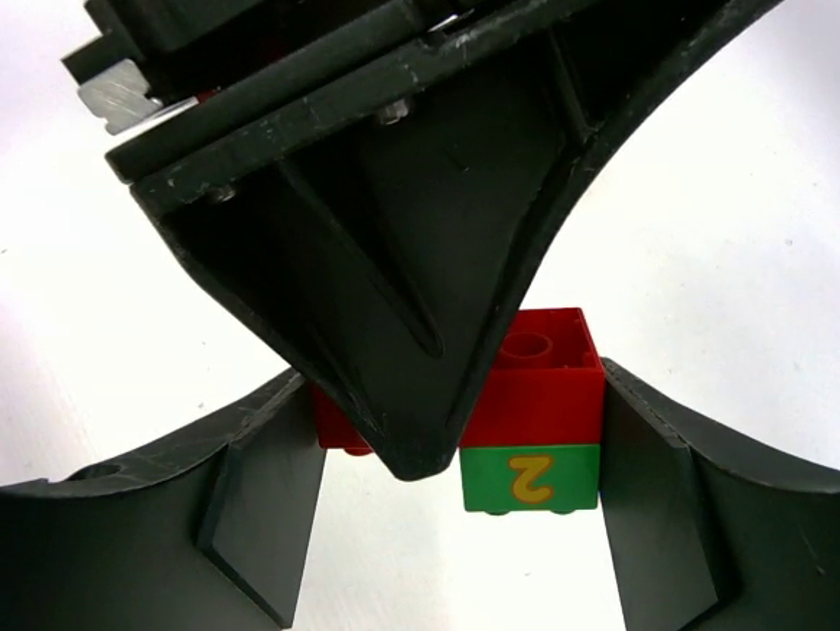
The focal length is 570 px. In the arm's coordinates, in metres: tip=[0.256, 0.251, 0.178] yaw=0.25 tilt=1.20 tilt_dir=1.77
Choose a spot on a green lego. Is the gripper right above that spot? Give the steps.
Green lego: pixel (505, 478)
Where the gripper would land: (457, 367)
Offset right in the picture ≈ 0.010 m
Offset up in the picture ≈ -0.027 m
Picture right, in the arm's axes = (cos(yaw), sin(yaw)) = (cos(0.25), sin(0.25)) = (0.969, 0.247)
Picture up, in the arm's axes = (-sin(yaw), cos(yaw)) = (-0.247, 0.969)
Move = offset right * picture right + offset up * picture up = 0.010 * (0.969, 0.247) + (-0.027) * (-0.247, 0.969) = (0.016, -0.024) m
New position = tip + move = (0.256, 0.251) + (0.016, -0.024) = (0.272, 0.227) m
Length of the move = sqrt(0.016^2 + (-0.024)^2) = 0.029 m
Lined up (within 0.02 m)? 0.029 >= 0.02, so no
